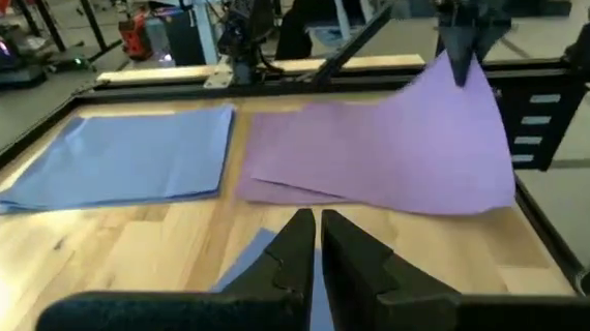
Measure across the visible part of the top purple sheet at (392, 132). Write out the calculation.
Real size ~ 35.1 cm
Edges: (251, 132), (505, 132)
Size in the image = 505 - 251 = 254 px
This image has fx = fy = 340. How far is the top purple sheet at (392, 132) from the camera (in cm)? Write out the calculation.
Depth = focal length * real size / size in the image = 340 * 35.1 / 254 = 47.0 cm
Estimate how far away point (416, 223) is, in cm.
36.8
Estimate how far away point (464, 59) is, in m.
0.388
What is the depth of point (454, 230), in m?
0.355
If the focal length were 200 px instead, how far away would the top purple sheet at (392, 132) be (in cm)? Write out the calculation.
Depth = focal length * real size / size in the image = 200 * 35.1 / 254 = 27.6 cm
